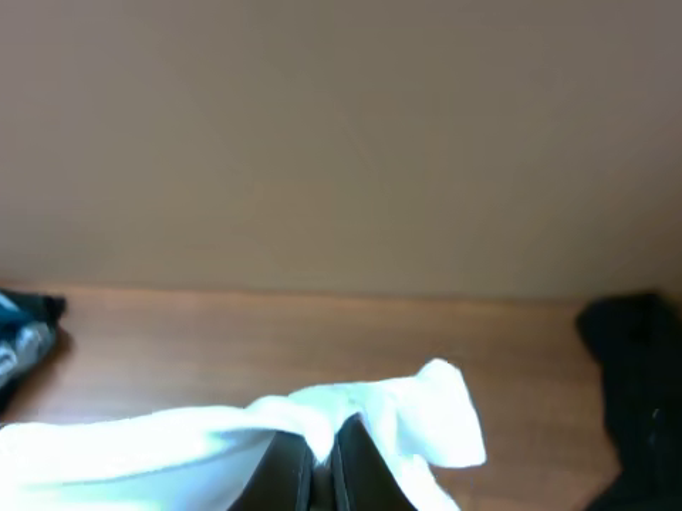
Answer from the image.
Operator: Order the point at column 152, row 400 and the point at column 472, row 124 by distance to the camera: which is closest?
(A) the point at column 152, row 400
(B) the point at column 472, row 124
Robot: (B)
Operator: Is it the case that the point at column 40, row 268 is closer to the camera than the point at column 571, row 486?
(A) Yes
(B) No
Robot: (B)
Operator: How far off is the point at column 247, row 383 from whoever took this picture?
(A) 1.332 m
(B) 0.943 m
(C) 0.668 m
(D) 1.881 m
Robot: (C)
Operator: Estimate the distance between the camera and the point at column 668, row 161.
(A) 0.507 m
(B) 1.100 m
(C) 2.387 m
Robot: (A)
